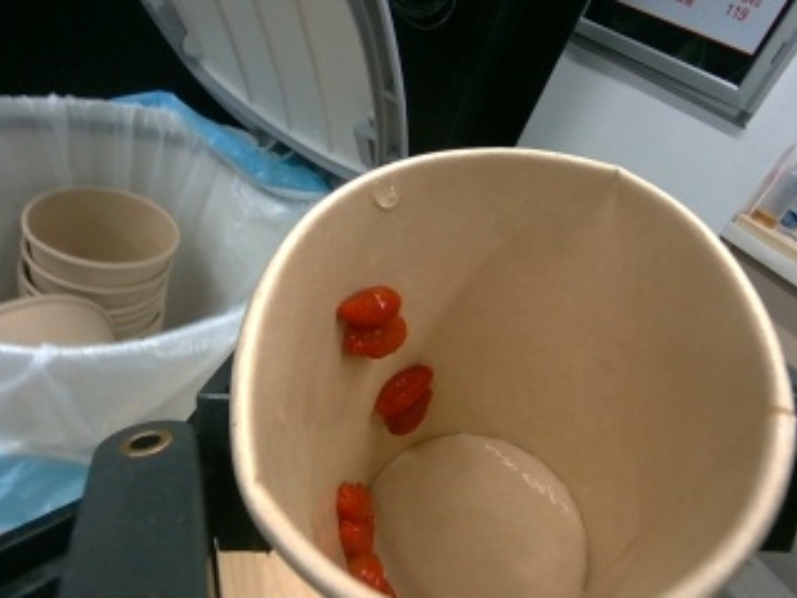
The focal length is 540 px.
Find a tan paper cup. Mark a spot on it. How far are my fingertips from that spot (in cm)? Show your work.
Where the fingertips would meet: at (481, 330), depth ~ 11.2 cm
Tan paper cup: at (586, 479), depth ~ 13.9 cm
Ahead = object depth - fingertip depth = 13.9 - 11.2 = 2.7 cm
Right of the fingertips ~ 2.9 cm
Down from the fingertips ~ 4.0 cm
Distance = sqrt(ahead**2 + right**2 + down**2) = sqrt(2.7**2 + 2.9**2 + 4.0**2) = 5.6 cm
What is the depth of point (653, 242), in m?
0.094
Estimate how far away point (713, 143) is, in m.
1.299
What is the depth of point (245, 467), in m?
0.063
